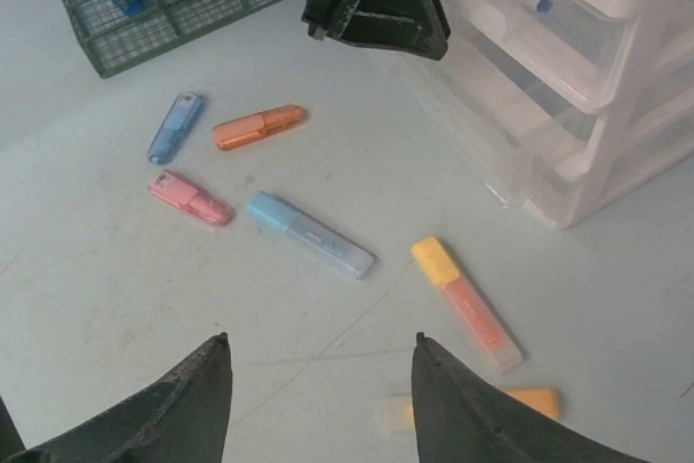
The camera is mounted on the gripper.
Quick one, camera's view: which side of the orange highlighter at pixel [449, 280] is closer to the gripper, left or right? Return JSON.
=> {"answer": "left"}
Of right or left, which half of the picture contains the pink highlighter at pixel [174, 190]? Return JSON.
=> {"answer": "left"}
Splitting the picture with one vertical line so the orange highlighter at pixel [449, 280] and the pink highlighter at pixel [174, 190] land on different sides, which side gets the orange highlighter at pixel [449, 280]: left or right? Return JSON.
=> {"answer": "right"}
